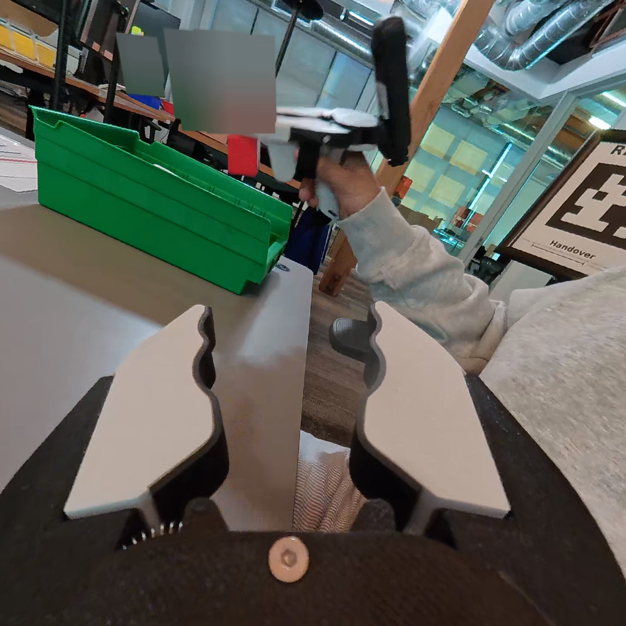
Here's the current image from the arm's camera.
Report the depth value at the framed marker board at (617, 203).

68.5 cm

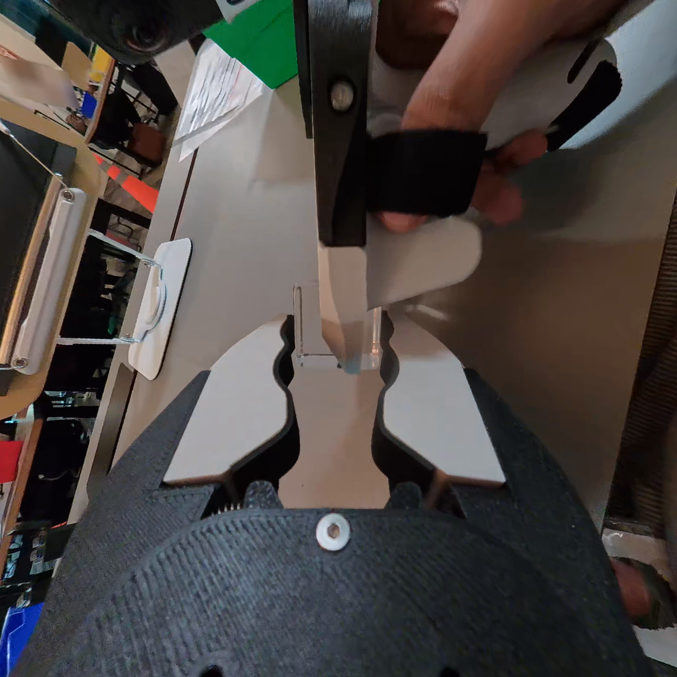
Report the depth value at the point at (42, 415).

135.1 cm

